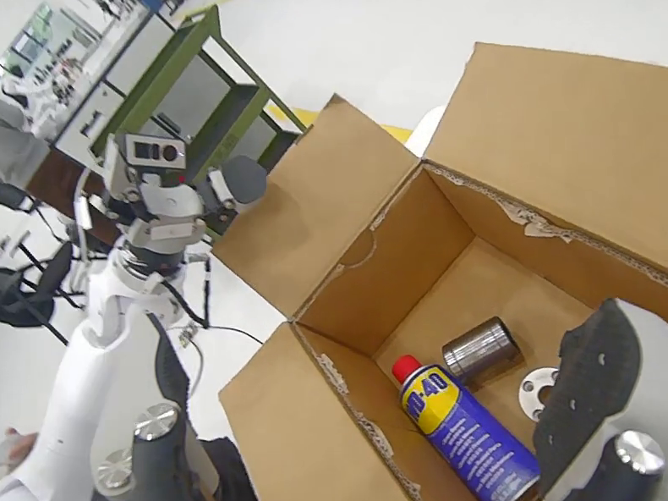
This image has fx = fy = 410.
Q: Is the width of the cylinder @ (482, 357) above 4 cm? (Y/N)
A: Y
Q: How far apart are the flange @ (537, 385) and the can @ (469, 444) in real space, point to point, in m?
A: approximately 0.092 m
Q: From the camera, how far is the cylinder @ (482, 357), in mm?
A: approximately 428 mm
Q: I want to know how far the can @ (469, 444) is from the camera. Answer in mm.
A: approximately 380 mm
